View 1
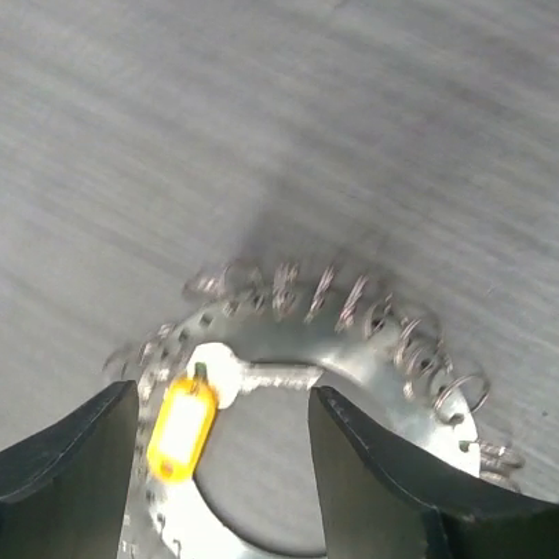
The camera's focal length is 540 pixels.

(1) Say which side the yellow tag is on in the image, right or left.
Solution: left
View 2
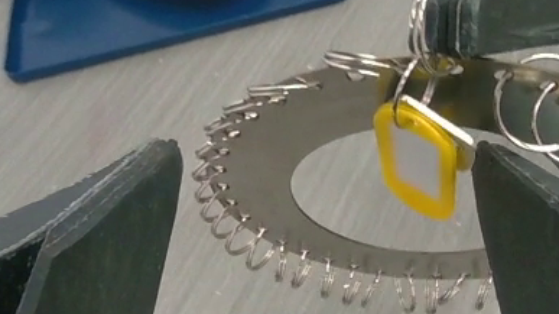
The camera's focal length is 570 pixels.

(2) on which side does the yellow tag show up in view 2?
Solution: right
